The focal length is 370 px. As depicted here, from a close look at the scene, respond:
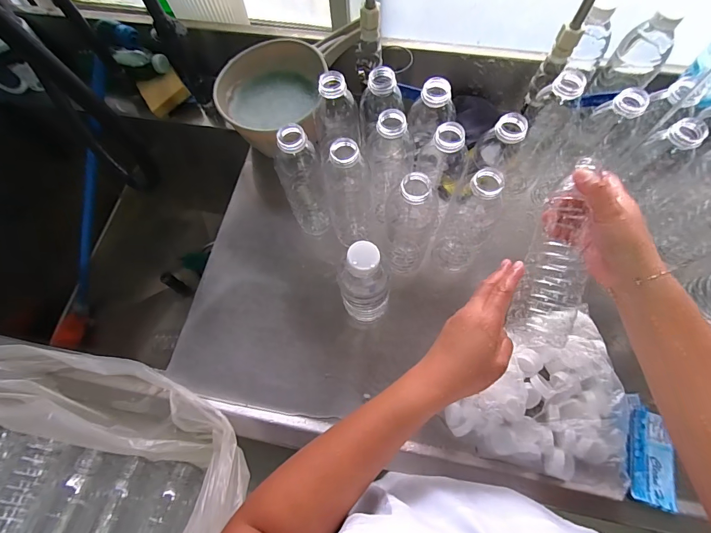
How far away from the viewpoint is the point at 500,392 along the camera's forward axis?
17.67 inches

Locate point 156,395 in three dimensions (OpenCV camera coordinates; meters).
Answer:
(-0.273, 0.178, 0.503)

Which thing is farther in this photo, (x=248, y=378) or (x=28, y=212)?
(x=28, y=212)

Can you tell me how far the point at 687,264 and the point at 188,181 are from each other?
1068 mm

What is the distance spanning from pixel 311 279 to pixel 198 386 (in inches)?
8.50

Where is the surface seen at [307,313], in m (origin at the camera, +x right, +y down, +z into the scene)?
(-0.071, 0.070, 0.548)

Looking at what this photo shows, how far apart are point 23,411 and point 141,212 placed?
0.668m

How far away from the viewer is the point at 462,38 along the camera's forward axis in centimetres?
62.9

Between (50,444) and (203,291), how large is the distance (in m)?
0.261

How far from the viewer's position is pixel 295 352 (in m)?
0.527

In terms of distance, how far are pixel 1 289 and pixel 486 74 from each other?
42.54 inches

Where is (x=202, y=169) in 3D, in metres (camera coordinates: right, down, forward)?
(-0.418, -0.265, 0.998)

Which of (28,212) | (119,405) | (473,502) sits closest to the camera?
(473,502)

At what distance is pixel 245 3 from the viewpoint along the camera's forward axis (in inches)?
26.71

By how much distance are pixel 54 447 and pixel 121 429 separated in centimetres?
7.2

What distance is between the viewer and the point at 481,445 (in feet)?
1.512

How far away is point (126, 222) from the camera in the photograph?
102.9cm

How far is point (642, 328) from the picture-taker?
1.118 feet

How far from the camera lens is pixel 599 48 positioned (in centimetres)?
48.1

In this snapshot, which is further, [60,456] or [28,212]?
[28,212]

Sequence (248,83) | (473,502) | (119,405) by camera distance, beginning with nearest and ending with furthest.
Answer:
1. (473,502)
2. (119,405)
3. (248,83)

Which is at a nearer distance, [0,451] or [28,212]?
[0,451]

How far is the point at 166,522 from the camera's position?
474mm
